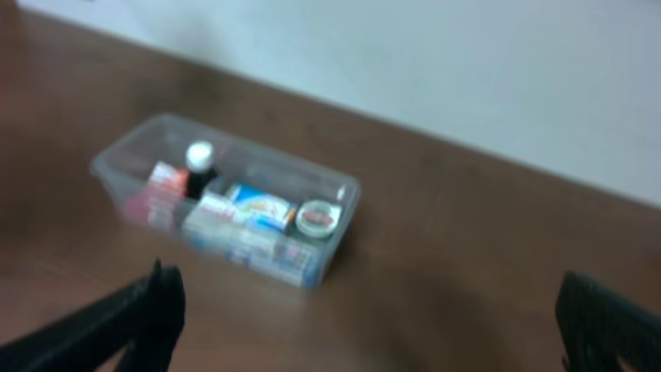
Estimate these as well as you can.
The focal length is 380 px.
- Can you tell me the distance from the gripper's fingers to the white ribbed cap located at (201, 155) (centimetres)?
- Looks like 44.8 centimeters.
